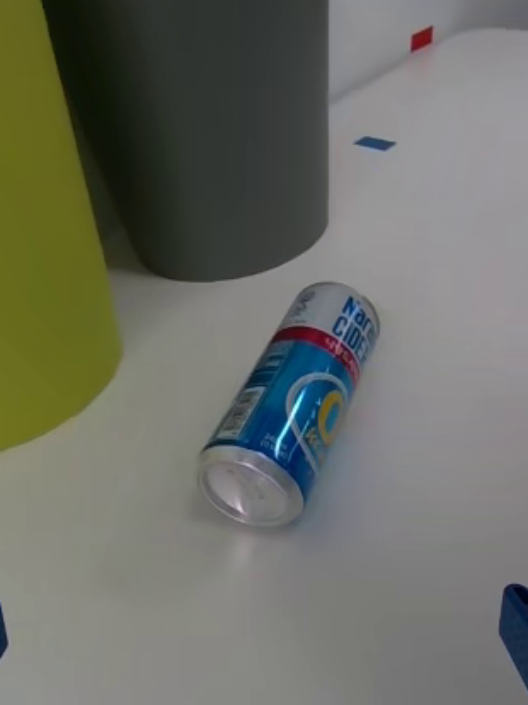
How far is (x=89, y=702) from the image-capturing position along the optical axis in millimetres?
253

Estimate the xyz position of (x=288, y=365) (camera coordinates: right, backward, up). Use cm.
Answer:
(1.2, -32.3, -0.7)

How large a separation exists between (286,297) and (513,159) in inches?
9.87

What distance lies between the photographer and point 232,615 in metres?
0.28

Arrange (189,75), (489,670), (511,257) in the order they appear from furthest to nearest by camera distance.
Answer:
(511,257) > (189,75) > (489,670)

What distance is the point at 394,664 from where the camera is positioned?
0.25 meters

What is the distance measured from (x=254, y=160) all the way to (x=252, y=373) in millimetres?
171

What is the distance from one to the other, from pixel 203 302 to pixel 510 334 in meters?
0.21

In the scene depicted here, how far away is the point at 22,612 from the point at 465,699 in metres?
0.20

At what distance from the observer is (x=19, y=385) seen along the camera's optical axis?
1.207ft

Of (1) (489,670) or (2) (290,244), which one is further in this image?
(2) (290,244)

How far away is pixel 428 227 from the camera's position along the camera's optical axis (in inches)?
19.95

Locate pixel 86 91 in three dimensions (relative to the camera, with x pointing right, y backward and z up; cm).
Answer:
(-10.9, -42.3, 15.8)

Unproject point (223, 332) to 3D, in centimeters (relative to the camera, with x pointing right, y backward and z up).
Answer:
(-2.6, -44.3, 1.2)

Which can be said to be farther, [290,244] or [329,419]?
[290,244]

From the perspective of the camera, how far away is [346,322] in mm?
351

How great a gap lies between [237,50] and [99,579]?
0.30 m

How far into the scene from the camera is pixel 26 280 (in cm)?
34.5

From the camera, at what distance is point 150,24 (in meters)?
0.38

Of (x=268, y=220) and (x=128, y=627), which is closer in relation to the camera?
(x=128, y=627)

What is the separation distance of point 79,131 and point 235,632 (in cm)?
35.1

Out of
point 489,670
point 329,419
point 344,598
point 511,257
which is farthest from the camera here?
point 511,257

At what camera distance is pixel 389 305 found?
436mm
